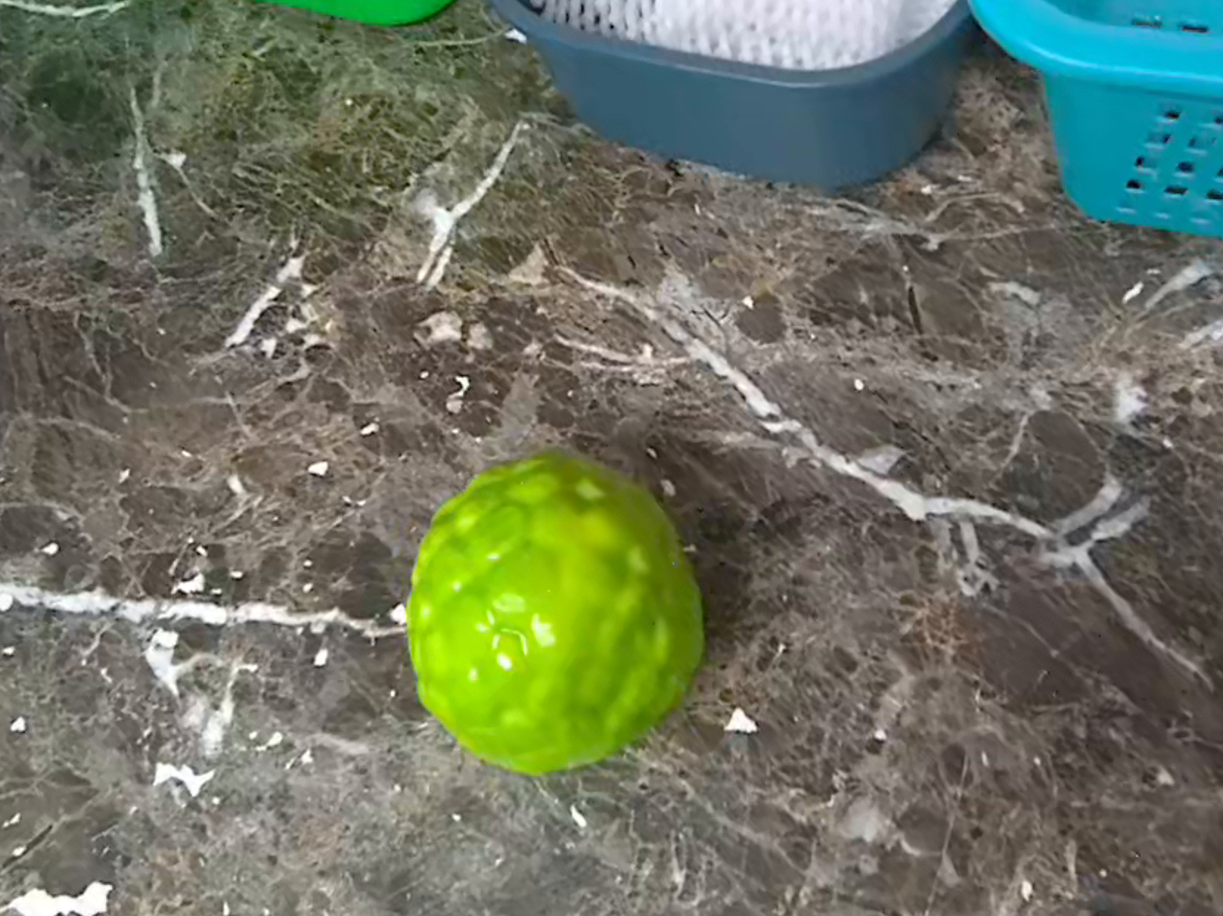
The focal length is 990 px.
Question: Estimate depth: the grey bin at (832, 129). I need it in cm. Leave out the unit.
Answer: 30.0

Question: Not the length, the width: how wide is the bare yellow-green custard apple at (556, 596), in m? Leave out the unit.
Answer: 0.069

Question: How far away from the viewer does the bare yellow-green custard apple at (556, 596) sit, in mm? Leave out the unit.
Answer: 226

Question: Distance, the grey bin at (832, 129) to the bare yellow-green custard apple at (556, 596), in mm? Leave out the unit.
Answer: 157

